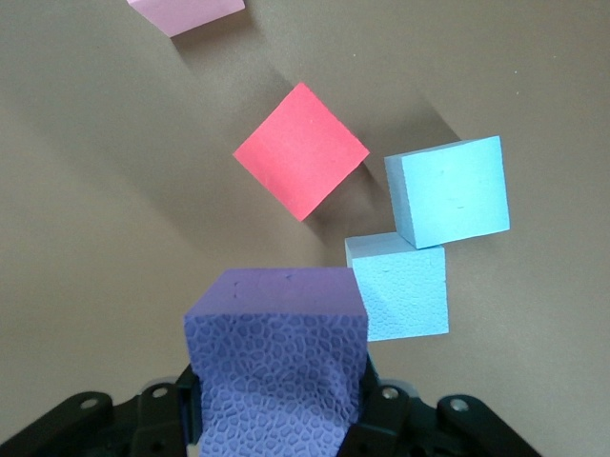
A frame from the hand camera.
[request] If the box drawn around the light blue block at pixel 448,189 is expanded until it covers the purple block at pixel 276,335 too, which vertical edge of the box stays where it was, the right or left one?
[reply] right
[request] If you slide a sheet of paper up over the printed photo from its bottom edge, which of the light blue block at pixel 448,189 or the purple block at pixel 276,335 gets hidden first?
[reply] the purple block
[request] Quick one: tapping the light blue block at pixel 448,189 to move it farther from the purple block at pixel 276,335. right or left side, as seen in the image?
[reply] left
